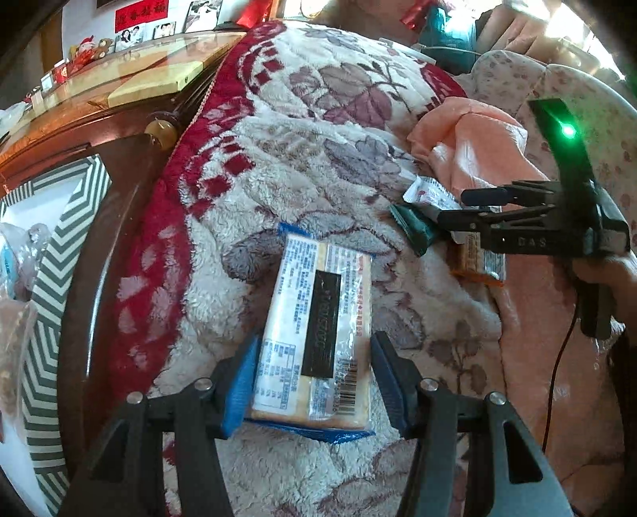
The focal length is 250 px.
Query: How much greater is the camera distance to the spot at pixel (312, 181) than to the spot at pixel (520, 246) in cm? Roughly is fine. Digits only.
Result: 10
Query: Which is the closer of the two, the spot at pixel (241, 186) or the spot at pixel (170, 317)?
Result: spot at pixel (170, 317)
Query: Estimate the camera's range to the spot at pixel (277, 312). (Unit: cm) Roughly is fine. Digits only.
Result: 11
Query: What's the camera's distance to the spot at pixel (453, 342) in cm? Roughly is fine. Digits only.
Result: 17
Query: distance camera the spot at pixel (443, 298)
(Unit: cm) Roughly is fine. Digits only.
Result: 19
